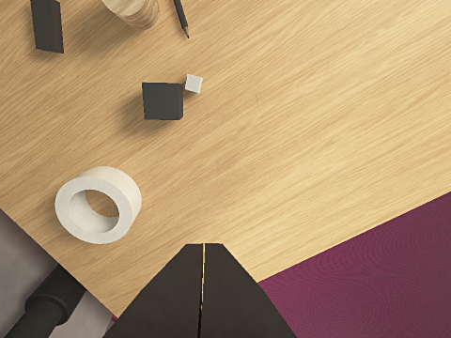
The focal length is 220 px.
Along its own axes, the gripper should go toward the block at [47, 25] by 205 millimeters to the left and 141 millimeters up.
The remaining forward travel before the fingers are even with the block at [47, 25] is 243 millimeters.
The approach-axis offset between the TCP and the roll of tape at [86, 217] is 229 millimeters.
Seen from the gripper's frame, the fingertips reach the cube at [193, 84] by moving 21 millimeters to the left, 72 millimeters up and 238 millimeters forward.
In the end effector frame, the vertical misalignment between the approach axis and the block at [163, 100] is 51 millimeters up.
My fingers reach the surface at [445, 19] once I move 316 millimeters to the right, 152 millimeters up and 262 millimeters forward.
